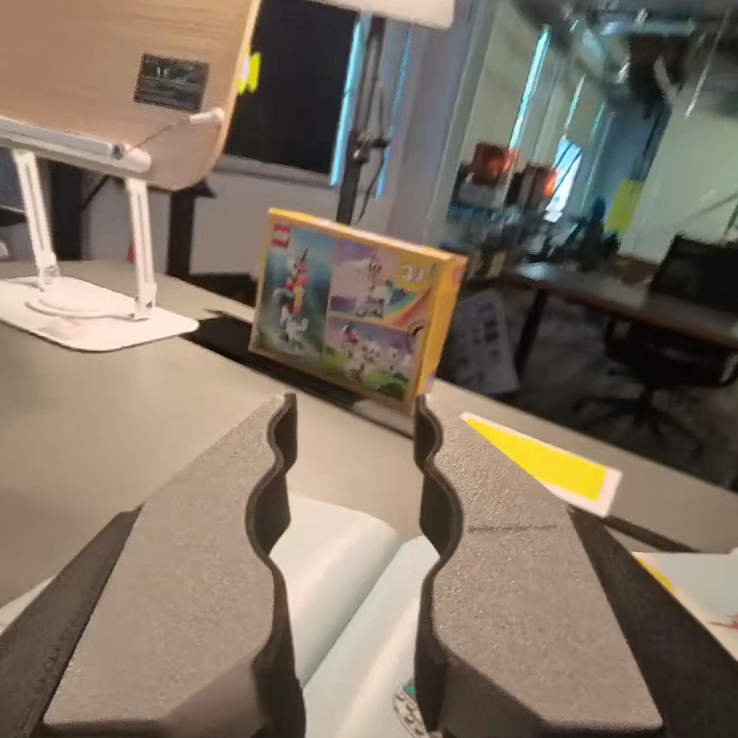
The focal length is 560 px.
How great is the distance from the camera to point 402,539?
327mm

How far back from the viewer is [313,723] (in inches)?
7.38

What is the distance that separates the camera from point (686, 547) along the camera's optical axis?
1.288ft

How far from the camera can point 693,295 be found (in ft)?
9.595

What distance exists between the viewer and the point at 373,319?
0.525 m

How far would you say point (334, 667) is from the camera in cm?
21.5

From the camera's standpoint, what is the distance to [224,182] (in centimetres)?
374.5

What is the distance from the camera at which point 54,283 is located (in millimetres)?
658

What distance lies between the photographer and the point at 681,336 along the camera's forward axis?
105.43 inches

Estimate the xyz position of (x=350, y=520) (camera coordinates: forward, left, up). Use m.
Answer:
(0.326, 0.011, -0.095)

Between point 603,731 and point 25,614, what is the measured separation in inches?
2.95

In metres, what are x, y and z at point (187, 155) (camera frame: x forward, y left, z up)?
(0.506, 0.153, 0.173)

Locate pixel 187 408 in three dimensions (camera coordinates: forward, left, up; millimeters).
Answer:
(443, 143, -37)
